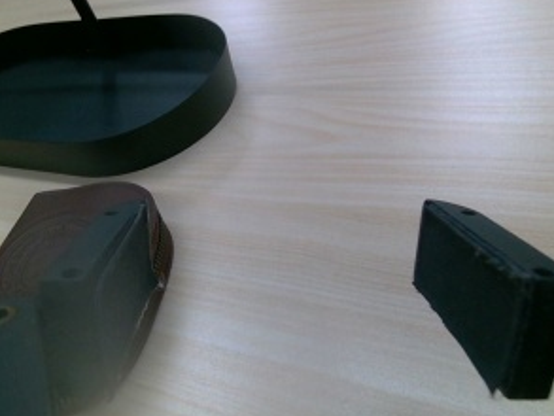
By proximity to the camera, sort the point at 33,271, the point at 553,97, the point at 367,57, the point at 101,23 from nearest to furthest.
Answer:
1. the point at 33,271
2. the point at 553,97
3. the point at 367,57
4. the point at 101,23

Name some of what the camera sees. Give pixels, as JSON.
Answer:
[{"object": "pouch", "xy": [69, 229]}]

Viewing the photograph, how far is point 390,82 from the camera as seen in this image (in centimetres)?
26.7

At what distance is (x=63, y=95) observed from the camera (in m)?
0.331

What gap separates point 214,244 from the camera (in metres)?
0.205

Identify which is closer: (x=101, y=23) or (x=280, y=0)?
(x=101, y=23)

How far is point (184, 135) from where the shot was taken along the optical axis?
0.827 ft

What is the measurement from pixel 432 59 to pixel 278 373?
0.222m

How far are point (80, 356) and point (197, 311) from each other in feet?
0.379

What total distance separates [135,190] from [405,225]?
132mm

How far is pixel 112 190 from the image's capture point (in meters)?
0.205

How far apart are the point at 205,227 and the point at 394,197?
0.317 ft

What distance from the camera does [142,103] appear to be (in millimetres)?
298

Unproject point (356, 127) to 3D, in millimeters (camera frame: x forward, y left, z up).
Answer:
(244, -46, 47)

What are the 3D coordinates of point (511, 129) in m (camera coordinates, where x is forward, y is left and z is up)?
(0.223, -0.122, 0.041)

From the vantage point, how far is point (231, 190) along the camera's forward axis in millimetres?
228

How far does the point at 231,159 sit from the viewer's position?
0.800 ft

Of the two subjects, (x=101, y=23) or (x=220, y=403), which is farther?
(x=101, y=23)
